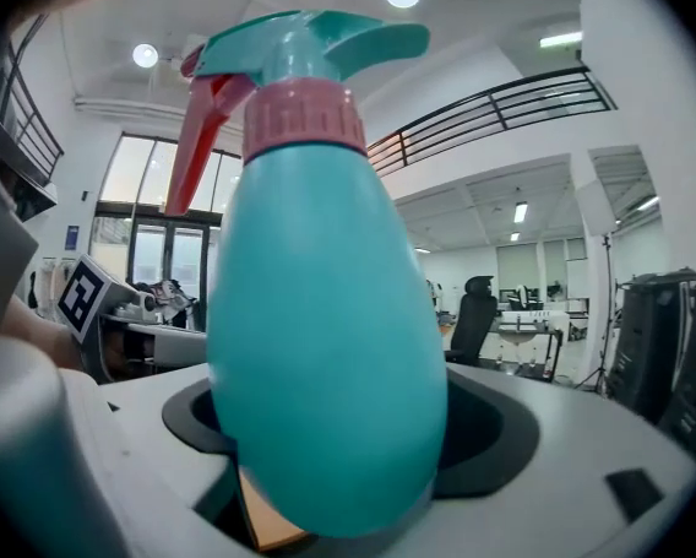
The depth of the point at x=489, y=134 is 1.58 metres.
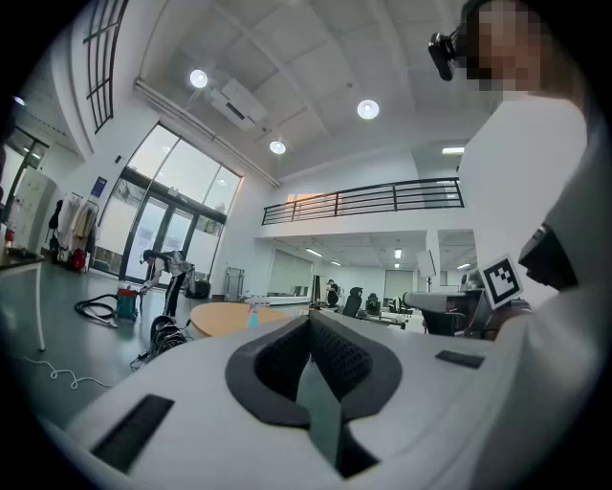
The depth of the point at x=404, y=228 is 2.49 metres.
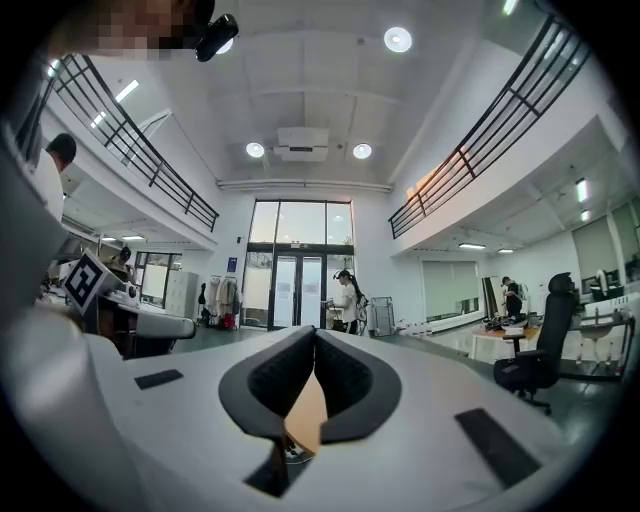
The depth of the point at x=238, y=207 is 4.61 metres.
